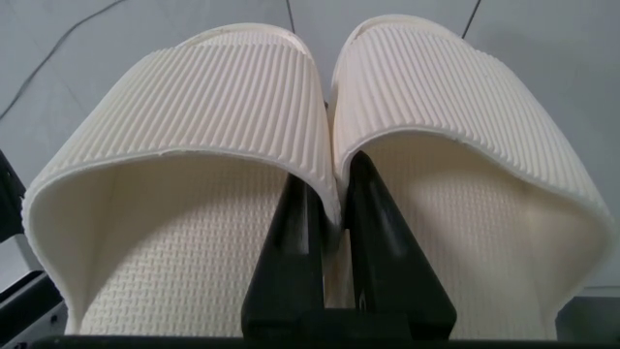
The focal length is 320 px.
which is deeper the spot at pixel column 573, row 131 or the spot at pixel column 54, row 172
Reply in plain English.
the spot at pixel column 573, row 131
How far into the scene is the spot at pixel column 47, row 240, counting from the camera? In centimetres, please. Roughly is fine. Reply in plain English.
10 cm, roughly.
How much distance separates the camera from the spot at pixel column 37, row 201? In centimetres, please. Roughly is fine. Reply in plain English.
Approximately 9 cm.
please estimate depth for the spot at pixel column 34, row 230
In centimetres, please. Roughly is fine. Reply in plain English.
It's roughly 10 cm from the lens.
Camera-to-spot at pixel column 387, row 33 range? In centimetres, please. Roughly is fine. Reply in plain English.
I'd say 15 cm.
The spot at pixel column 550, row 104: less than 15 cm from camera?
no
